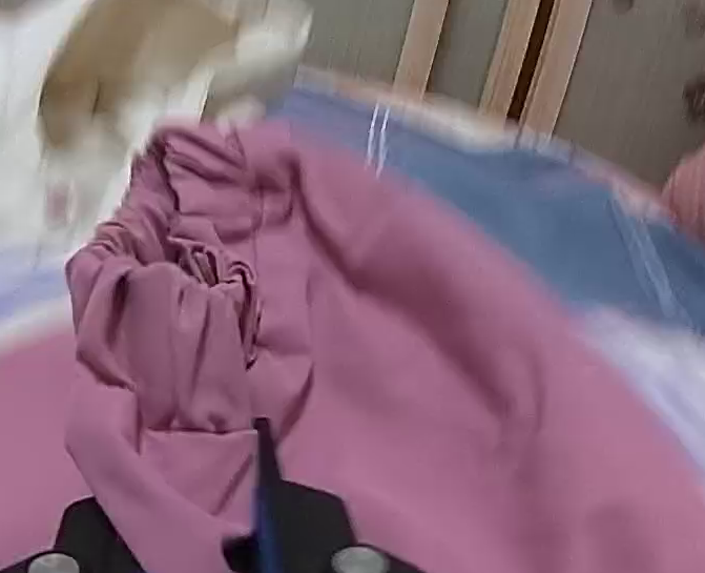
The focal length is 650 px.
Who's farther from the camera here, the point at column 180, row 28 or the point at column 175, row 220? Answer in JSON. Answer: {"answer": "point at column 180, row 28"}
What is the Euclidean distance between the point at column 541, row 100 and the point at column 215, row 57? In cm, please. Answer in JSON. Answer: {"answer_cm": 67.4}
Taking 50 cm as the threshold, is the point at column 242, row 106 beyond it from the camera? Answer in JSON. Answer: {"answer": false}
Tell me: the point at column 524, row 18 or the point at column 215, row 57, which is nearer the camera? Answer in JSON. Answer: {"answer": "point at column 215, row 57"}
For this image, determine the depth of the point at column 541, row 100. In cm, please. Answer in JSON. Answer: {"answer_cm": 98.1}
